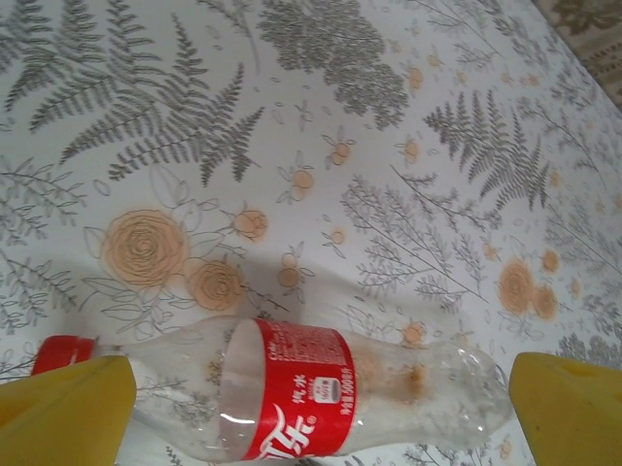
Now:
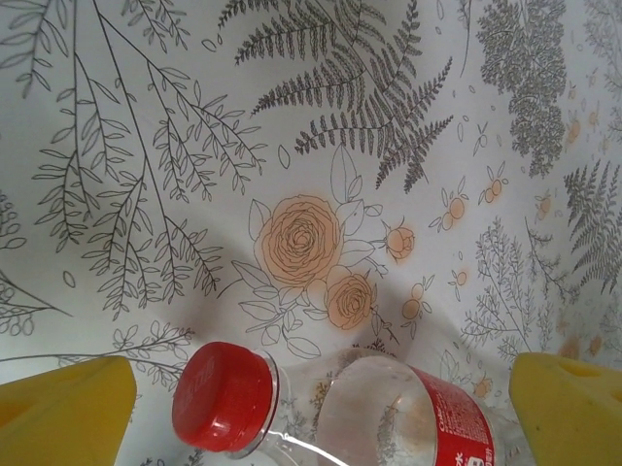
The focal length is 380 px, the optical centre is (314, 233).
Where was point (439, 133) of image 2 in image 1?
[254, 124]
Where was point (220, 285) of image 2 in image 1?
[78, 301]
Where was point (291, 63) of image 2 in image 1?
[81, 117]
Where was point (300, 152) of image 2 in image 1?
[116, 180]
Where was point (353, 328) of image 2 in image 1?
[229, 308]
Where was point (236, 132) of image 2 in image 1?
[51, 181]
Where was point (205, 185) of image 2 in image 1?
[37, 228]
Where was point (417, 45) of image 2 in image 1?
[200, 65]
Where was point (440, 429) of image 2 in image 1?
[270, 358]
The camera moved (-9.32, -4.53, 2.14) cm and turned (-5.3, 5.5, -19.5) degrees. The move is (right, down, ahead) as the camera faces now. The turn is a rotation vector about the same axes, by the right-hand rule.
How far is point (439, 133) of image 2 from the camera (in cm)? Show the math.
In image 1: (254, 124)
Lens distortion: small
Corrected for the turn = (254, 124) rotated by (5.3, -5.5, 19.5) degrees = (262, 62)
Parallax in x = 262 - 439 = -177 px
Pixels from centre = 262 - 314 = -52 px
Depth = (focal length × move right - pixels from centre × move ahead) / parallax = (380 × (-9.32) - (-52) × 2.14) / (-177) = (-3541.6 - (-111.28)) / (-177) = -3430.32 / (-177) = 19.4 cm
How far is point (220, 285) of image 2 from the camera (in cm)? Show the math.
In image 1: (78, 301)
Lens distortion: small
Corrected for the turn = (78, 301) rotated by (5.3, -5.5, 19.5) degrees = (21, 175)
Parallax in x = 21 - 220 = -199 px
Pixels from centre = 21 - 314 = -293 px
Depth = (focal length × move right - pixels from centre × move ahead) / parallax = (380 × (-9.32) - (-293) × 2.14) / (-199) = (-3541.6 - (-627.02)) / (-199) = -2914.58 / (-199) = 14.6 cm
